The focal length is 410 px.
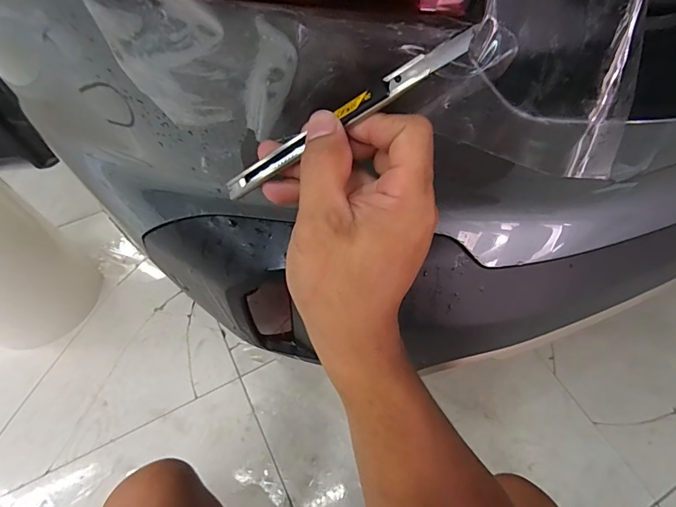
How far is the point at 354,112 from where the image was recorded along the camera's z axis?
201 mm

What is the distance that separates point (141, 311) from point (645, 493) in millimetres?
1099

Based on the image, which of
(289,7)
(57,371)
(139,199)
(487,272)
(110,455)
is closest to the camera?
(289,7)

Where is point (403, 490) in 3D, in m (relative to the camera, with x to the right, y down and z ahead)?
(0.034, 0.122, 0.209)

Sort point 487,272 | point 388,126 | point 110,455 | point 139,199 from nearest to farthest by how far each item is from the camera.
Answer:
point 388,126 → point 487,272 → point 139,199 → point 110,455

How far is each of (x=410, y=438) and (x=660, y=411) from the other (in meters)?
0.898

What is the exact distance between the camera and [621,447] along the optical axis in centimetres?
77.6

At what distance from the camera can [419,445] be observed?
20.7 centimetres

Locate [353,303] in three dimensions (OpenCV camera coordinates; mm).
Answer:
(8, 23, 192)

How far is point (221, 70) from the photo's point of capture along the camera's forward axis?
0.694 ft

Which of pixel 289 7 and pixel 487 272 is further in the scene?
pixel 487 272

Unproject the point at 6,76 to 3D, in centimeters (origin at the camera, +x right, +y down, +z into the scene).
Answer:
(-36.6, -19.6, 48.8)

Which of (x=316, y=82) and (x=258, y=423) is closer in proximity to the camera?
(x=316, y=82)

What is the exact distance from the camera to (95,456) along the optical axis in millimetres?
827

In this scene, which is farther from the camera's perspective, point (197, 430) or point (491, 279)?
point (197, 430)

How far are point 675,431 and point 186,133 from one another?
1019 millimetres

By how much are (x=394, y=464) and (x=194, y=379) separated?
77.9cm

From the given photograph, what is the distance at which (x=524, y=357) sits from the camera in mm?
891

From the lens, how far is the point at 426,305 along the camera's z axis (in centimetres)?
34.4

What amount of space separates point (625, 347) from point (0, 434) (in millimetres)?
1304

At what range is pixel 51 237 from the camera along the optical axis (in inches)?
37.00

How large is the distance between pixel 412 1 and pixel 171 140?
186mm

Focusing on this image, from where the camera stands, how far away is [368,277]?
0.187 metres
